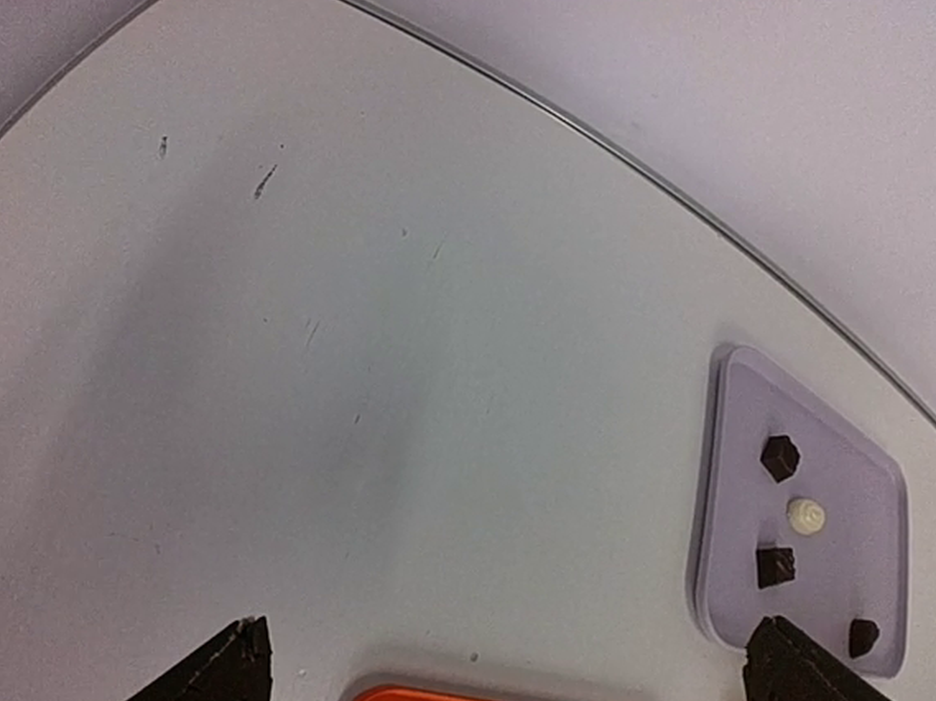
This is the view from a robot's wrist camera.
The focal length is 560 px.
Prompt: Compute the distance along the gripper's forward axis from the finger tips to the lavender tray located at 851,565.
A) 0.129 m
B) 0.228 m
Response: B)

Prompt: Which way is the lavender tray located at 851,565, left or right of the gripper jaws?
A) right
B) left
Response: A)

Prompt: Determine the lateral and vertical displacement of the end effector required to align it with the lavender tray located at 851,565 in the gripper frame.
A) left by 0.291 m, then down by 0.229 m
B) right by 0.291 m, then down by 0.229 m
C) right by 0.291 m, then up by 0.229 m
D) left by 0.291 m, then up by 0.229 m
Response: B)

